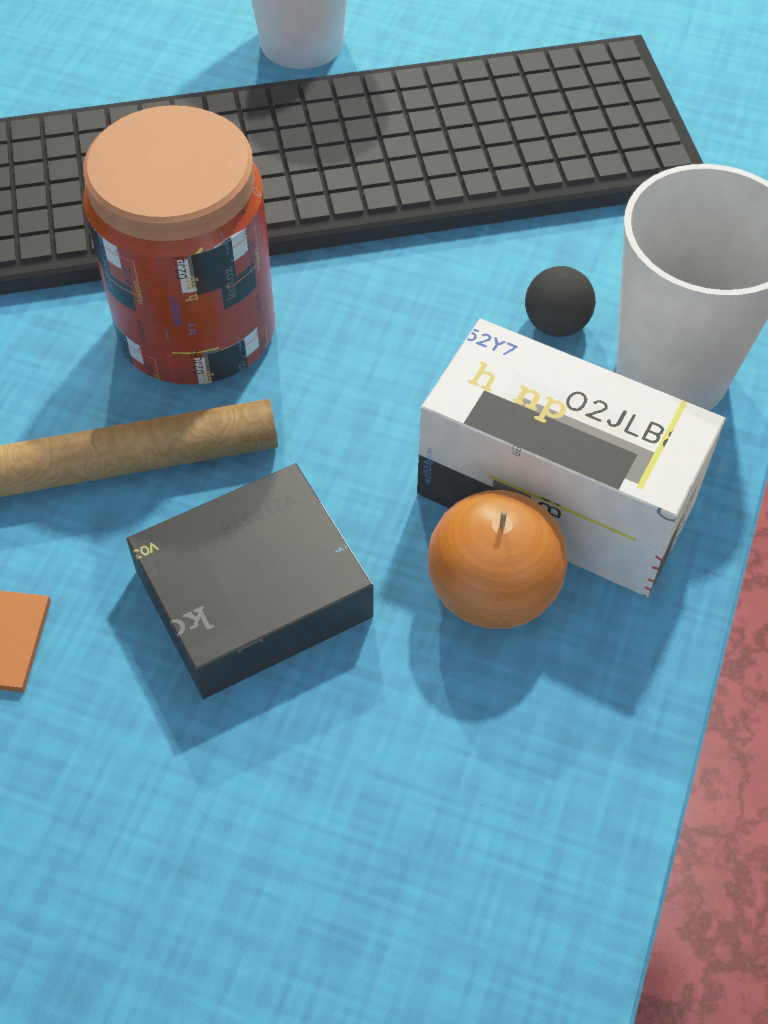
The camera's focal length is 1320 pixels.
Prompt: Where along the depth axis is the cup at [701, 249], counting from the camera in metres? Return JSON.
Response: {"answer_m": 0.657}

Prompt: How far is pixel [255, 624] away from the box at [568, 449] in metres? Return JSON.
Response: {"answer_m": 0.156}

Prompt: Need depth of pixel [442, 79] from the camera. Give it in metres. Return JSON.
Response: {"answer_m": 0.789}

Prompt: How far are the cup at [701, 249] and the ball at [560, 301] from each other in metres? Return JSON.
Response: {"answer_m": 0.074}

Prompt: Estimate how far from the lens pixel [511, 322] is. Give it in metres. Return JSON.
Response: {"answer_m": 0.708}

